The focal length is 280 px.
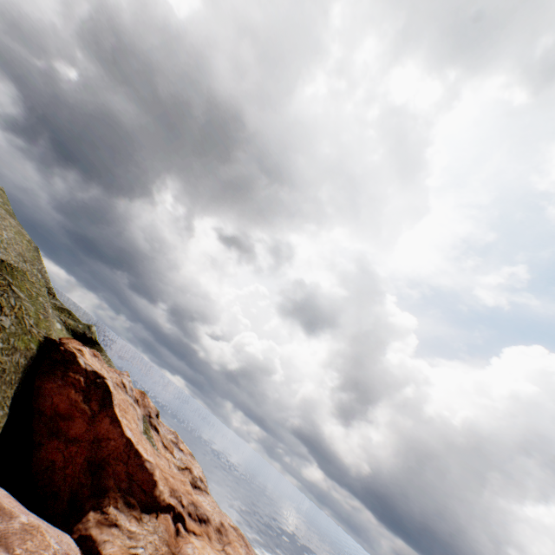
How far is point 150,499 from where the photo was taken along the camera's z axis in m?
32.6

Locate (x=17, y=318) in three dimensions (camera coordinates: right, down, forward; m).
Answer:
(-29.72, 4.71, 31.75)

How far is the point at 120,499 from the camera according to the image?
29938 millimetres

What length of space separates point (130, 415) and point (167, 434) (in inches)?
662

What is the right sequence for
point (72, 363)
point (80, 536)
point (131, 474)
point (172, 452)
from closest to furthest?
point (80, 536) < point (131, 474) < point (72, 363) < point (172, 452)

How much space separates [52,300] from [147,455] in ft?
144

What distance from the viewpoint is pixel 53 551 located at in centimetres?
1786

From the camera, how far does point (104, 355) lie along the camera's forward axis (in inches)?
2089

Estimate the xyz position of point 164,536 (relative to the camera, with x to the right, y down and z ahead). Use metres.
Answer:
(-12.65, 28.93, 31.02)

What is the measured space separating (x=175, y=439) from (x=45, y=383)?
92.3 feet

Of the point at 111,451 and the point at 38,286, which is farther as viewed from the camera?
the point at 38,286

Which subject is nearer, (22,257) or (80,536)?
(80,536)

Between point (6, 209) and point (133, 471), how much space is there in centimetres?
7800

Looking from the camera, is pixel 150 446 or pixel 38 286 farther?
pixel 150 446

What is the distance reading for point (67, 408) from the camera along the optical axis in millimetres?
31266

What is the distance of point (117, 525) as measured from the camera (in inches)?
1086

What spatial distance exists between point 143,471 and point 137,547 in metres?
6.98

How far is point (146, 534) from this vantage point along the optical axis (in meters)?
29.4

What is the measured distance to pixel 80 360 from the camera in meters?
34.9

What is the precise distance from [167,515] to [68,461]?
44.0ft

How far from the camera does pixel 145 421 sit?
46.7m

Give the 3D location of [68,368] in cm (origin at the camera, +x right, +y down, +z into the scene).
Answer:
(-2546, 1117, 3388)

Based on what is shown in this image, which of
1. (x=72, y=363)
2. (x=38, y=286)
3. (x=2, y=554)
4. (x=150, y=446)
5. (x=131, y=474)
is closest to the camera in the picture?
(x=2, y=554)
